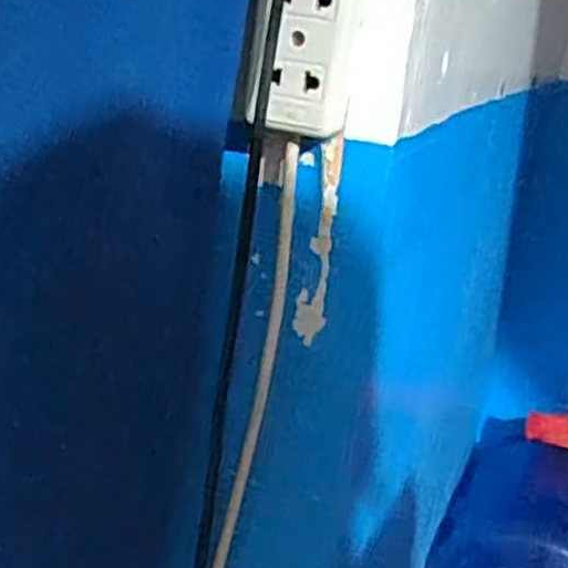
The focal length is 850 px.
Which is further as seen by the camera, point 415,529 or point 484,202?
point 415,529

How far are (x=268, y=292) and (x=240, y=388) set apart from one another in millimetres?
61

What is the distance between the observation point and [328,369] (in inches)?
39.06

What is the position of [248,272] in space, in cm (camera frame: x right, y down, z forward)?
(-1.8, -0.6, 42.8)

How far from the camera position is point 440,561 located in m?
1.070

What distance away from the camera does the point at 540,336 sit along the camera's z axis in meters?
1.114

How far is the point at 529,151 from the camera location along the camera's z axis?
2.770 ft

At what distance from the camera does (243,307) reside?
43.5 cm

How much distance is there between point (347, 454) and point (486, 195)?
385mm

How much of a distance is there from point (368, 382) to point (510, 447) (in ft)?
1.024

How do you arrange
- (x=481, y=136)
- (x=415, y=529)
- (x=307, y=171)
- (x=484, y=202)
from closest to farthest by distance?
1. (x=307, y=171)
2. (x=481, y=136)
3. (x=484, y=202)
4. (x=415, y=529)

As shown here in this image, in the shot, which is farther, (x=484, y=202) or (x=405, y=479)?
(x=405, y=479)

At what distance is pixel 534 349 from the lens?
3.716 feet

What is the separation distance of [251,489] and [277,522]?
0.056m

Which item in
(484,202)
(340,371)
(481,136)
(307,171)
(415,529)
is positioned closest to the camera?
(307,171)

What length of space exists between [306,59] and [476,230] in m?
0.587

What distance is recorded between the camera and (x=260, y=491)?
1.066 meters

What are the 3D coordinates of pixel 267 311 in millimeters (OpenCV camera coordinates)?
(-9, 14, 436)

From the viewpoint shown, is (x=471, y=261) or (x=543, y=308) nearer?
(x=471, y=261)

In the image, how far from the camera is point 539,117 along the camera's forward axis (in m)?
0.808

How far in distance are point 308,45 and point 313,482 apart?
2.597 feet

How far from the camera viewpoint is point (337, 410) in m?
1.034

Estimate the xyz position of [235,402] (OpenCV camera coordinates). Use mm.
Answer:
(-27, 65, 465)
